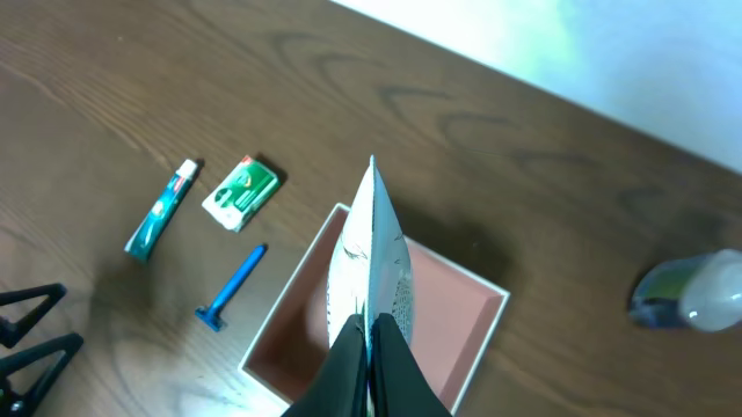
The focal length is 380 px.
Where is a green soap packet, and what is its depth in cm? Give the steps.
Pixel: (251, 183)
Edges: (217, 220), (266, 167)
Size in pixels = sqrt((266 - 217)**2 + (220 - 167)**2) = 72 px
Actual size ~ 9.0 cm
Depth = focal length * actual size / size in pixels = 380 * 9.0 / 72 = 47.5 cm
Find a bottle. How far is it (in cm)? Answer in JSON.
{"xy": [686, 295], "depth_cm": 33.2}
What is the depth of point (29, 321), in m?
0.400
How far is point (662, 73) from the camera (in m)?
0.391
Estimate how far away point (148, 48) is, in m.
0.594
